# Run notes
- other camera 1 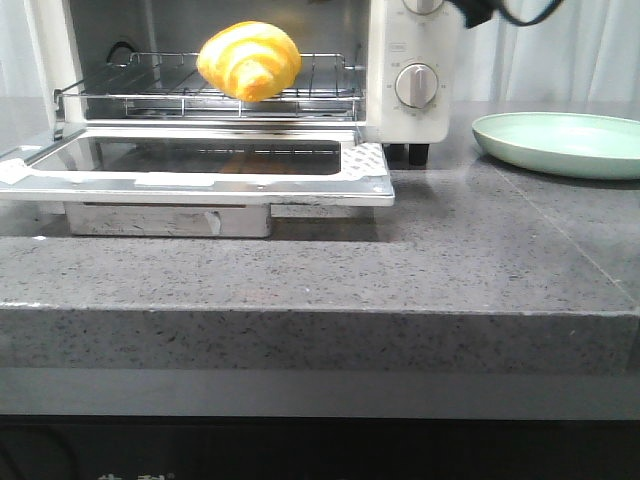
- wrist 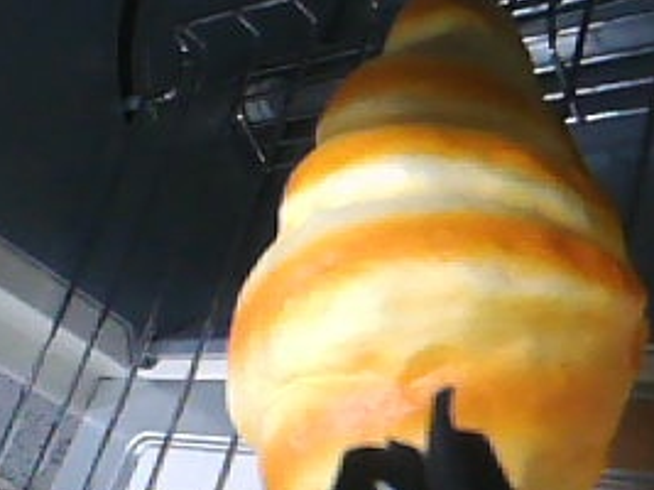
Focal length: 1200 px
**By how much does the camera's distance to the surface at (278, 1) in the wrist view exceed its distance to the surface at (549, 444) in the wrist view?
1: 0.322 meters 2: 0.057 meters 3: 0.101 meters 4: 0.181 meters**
4

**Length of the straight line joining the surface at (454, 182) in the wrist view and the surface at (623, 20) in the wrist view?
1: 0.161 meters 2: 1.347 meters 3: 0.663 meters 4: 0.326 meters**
1

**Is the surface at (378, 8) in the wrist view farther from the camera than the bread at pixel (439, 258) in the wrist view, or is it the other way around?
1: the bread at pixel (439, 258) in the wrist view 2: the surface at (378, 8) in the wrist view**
2

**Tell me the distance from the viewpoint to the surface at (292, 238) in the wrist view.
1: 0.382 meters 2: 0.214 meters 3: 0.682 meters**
2

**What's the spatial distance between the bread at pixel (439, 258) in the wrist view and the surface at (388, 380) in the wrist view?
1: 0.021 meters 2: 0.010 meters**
1

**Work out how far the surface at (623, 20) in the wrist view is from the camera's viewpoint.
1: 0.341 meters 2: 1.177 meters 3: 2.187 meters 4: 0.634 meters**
1

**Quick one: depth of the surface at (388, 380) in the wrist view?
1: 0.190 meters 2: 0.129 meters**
1

